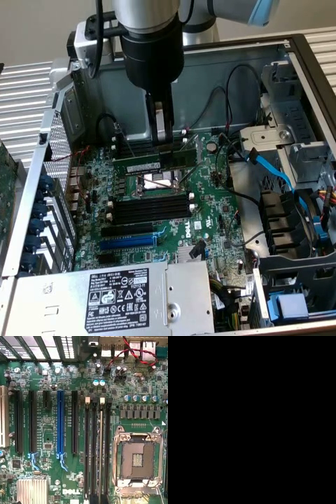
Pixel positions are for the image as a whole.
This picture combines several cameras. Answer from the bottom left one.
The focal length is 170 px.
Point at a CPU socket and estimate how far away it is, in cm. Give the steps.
Location: (137, 460)
Endpoints: (136, 491), (137, 433)
Span in the image = sqrt((137 - 136)**2 + (491 - 433)**2) = 58 px
Real span ~ 8.7 cm
Distance from the camera = focal length * real span / span in the image = 170 * 8.7 / 58 = 25.5 cm
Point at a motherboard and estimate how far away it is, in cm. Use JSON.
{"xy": [47, 438], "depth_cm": 25.2}
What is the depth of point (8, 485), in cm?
25.6
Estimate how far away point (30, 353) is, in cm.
21.9
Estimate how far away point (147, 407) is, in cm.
25.1
